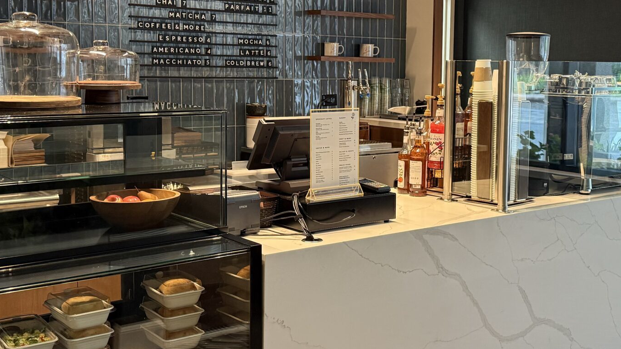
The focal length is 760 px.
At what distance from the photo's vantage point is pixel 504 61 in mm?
3297

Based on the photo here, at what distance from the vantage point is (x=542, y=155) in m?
3.58

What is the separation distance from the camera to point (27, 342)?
7.46ft

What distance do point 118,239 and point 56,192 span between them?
9.3 inches

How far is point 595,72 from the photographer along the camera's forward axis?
3678 mm

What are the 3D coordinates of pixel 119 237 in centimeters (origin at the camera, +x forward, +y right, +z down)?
(245, -59, 19)

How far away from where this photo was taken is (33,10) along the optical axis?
531 cm

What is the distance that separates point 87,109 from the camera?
8.04 ft

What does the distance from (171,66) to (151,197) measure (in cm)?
365

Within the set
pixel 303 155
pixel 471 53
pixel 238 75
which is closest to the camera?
pixel 303 155

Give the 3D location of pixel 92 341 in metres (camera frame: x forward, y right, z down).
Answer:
(2.37, -0.64, 0.49)

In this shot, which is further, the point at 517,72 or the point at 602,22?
the point at 602,22

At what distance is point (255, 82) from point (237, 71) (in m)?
0.19

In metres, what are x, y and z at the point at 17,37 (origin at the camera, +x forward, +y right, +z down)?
(2.44, -0.91, -0.43)

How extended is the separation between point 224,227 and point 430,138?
141 centimetres

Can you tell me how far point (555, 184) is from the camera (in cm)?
368

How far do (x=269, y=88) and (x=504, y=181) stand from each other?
352 cm

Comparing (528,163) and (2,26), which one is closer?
(2,26)

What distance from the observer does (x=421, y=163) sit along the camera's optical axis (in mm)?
3676

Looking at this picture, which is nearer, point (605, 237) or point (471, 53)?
point (605, 237)

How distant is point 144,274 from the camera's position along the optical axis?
241 cm

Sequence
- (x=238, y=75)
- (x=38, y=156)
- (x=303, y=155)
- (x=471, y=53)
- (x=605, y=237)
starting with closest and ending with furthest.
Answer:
(x=38, y=156) < (x=303, y=155) < (x=605, y=237) < (x=238, y=75) < (x=471, y=53)

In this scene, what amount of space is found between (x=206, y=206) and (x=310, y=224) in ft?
1.48
